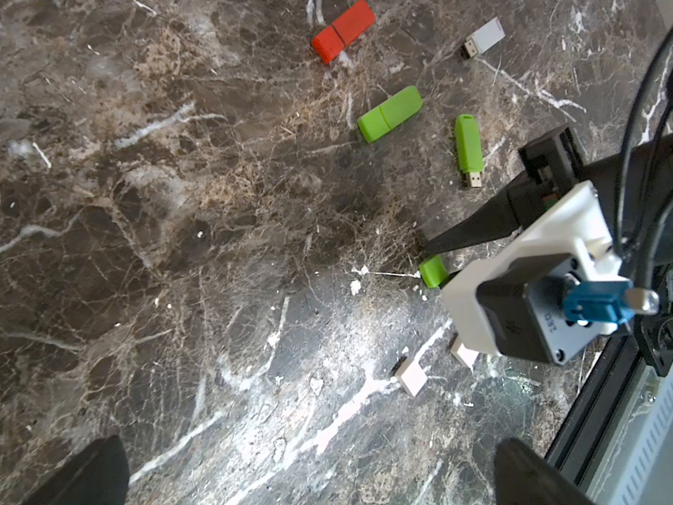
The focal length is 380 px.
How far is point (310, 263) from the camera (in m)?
0.235
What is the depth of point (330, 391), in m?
0.233
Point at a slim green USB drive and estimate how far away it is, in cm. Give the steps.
Pixel: (469, 147)
Opposite edges: (464, 114), (473, 187)
Size in pixels = sqrt((473 - 464)**2 + (187 - 114)**2) = 74 px
Actual size ~ 5.6 cm
Depth = focal length * actual size / size in pixels = 380 * 5.6 / 74 = 28.8 cm
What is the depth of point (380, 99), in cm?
27.3
